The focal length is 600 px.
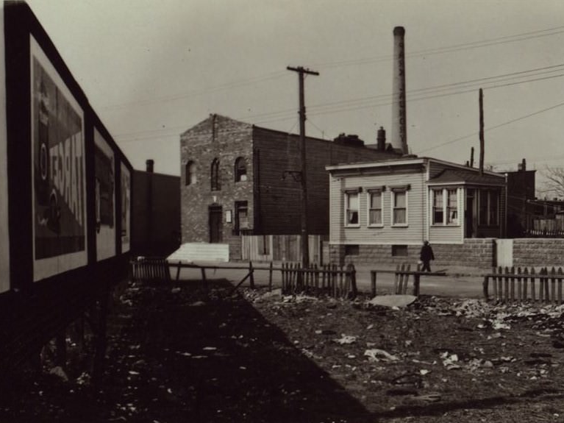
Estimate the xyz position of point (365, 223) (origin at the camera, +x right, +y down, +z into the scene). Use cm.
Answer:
(446, 63, 3187)

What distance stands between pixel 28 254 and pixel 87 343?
8016 mm

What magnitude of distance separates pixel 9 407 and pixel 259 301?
35.5 ft

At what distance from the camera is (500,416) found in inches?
239

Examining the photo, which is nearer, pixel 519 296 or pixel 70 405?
pixel 70 405

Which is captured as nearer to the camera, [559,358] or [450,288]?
[559,358]

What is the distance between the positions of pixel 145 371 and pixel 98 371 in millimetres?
832

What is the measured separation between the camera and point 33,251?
3.43 metres

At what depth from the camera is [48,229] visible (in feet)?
12.9

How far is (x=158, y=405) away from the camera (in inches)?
266

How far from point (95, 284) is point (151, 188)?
39501 millimetres

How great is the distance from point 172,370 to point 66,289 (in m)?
4.00

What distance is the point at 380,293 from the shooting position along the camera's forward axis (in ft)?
56.5

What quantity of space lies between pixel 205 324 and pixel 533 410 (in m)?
8.38

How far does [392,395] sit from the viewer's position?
23.2 feet

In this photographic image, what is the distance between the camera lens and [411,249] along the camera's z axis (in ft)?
99.0

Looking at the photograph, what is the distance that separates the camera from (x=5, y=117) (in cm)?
292

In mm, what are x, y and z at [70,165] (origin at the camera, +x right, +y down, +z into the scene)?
(-1748, -378, 4991)

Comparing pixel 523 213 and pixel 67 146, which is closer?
pixel 67 146

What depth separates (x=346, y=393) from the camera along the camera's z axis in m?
7.21

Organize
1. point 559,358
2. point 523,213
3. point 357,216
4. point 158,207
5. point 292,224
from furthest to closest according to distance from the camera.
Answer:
point 523,213 > point 158,207 > point 292,224 > point 357,216 > point 559,358

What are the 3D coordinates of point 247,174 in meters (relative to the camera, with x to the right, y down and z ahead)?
(-2.15, -2.29, 37.20)

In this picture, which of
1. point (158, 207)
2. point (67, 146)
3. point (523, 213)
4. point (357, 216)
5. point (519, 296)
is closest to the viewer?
point (67, 146)
